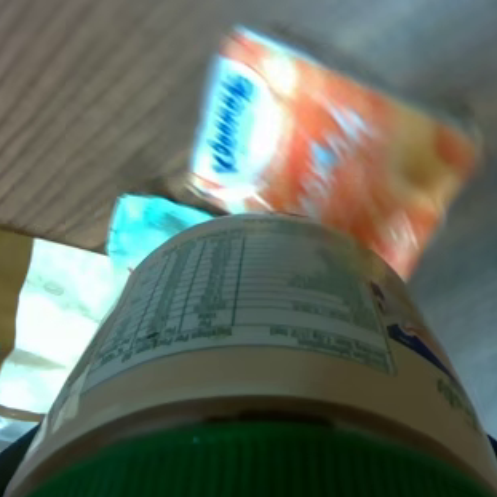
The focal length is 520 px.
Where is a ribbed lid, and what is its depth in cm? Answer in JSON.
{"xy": [218, 481], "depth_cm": 5.4}
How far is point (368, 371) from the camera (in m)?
0.070
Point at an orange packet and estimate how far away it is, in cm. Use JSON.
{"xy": [318, 149], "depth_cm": 14.8}
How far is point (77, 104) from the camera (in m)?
0.200
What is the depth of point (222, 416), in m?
0.061
